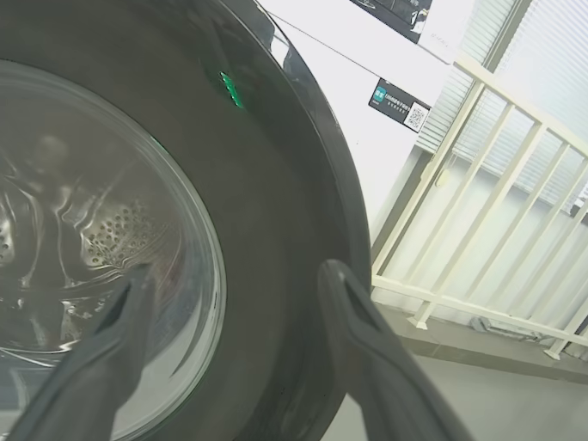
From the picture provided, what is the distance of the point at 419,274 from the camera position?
175.9 cm

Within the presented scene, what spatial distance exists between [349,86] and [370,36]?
0.139 feet

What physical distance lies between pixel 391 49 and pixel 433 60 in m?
0.047

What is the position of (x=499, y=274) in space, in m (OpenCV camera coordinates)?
(0.839, 0.222, 1.842)

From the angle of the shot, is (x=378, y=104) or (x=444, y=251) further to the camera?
(x=444, y=251)

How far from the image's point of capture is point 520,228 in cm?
174.5

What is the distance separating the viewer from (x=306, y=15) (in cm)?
31.7

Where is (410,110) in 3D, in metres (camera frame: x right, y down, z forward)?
(0.106, -0.101, 0.396)

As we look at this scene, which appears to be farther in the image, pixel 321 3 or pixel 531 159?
pixel 531 159

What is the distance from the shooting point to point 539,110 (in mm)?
1420

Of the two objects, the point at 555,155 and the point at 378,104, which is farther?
the point at 555,155

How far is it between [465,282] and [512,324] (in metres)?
0.415

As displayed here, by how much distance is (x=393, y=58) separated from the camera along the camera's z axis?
0.366 m

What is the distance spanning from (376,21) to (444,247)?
149.2 centimetres

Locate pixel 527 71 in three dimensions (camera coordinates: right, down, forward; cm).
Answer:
(77.0, -49.5, 146.0)

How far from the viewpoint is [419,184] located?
61.28 inches

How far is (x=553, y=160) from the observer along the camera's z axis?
1.587m

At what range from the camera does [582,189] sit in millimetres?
1724

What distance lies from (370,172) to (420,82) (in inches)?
3.57

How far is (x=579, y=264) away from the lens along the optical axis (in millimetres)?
1958

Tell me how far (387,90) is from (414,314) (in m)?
1.665
